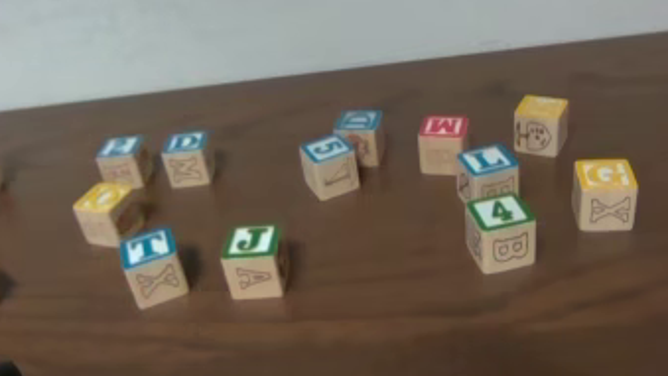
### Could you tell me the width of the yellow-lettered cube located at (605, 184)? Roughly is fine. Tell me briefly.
3 cm, roughly.

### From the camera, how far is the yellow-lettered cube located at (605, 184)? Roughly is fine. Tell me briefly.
Around 36 cm.

